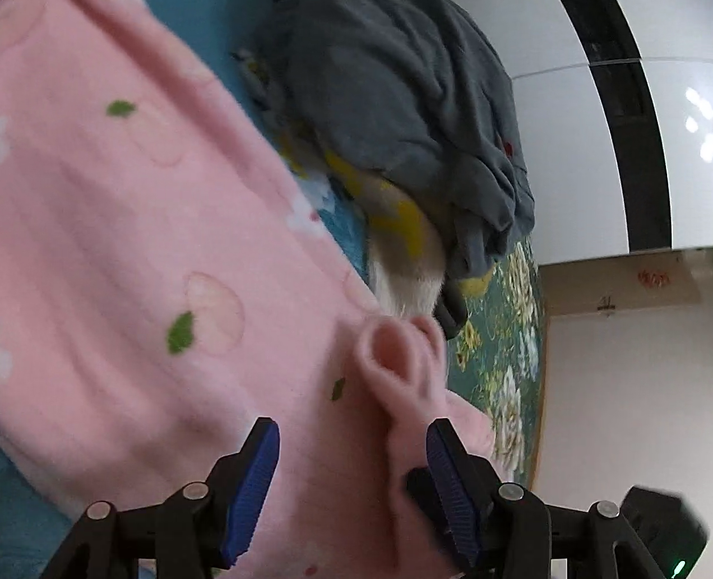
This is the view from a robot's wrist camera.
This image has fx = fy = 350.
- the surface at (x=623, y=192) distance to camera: 127 cm
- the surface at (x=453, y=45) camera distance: 25 cm
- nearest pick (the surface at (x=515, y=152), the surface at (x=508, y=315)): the surface at (x=515, y=152)
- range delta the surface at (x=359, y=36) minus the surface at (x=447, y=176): -7 cm
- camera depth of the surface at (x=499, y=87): 29 cm
